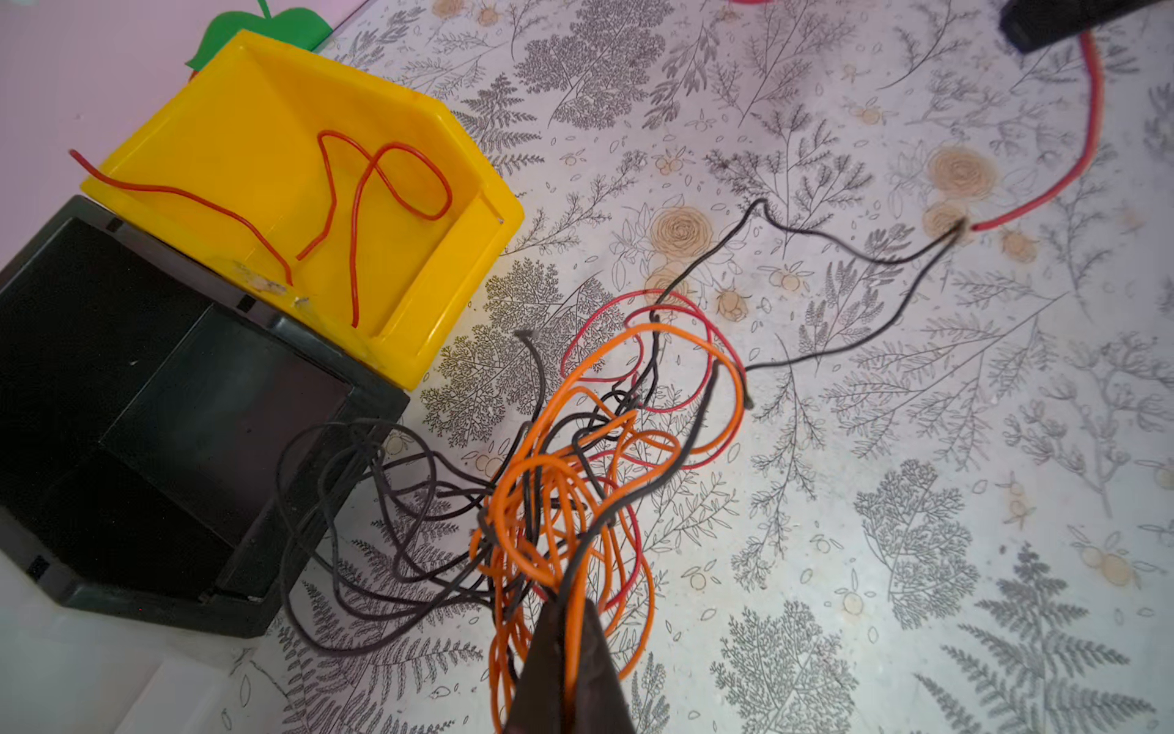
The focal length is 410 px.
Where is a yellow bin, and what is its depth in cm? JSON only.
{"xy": [230, 141], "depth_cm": 24.3}
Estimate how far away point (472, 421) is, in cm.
23.6
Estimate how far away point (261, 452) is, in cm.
23.7
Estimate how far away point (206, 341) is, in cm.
26.2
